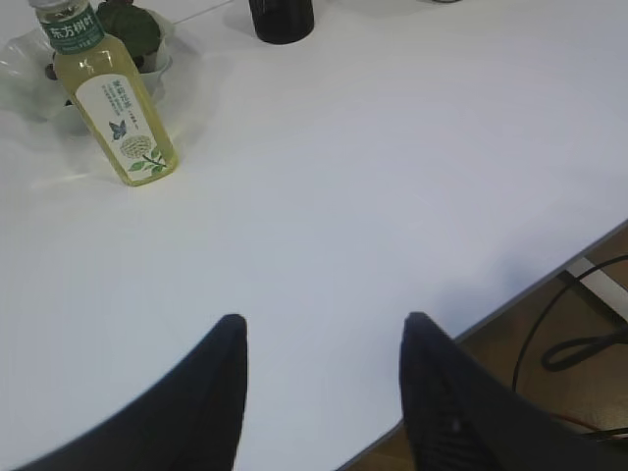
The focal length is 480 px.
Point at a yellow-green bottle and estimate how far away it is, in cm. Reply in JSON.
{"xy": [94, 68], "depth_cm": 39.5}
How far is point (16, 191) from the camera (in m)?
0.51
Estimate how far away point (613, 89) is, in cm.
50.5
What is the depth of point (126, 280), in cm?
42.5
